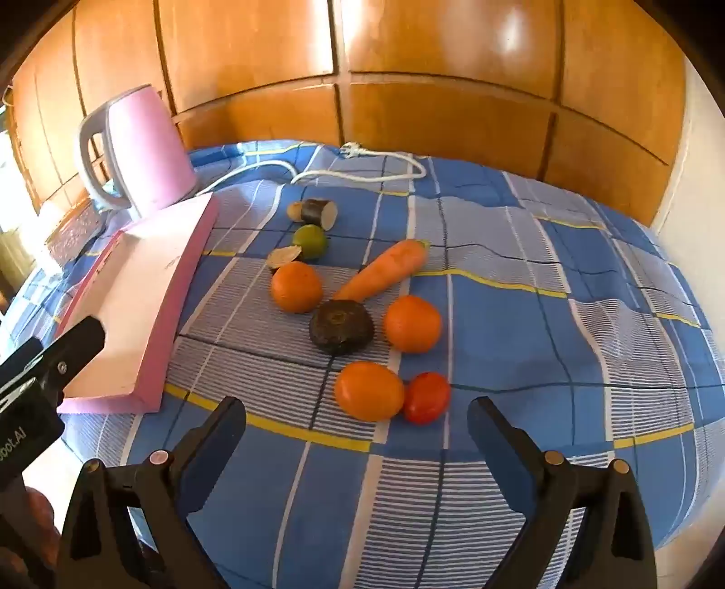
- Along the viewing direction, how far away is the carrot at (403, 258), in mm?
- 220 millimeters
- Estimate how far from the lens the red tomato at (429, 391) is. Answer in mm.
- 147 millimeters
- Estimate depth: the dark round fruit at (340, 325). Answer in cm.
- 18.0 centimeters
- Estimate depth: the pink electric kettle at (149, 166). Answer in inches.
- 11.6 inches
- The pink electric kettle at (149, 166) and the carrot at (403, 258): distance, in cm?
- 41.0 centimeters
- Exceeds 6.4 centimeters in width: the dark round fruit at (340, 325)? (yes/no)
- No
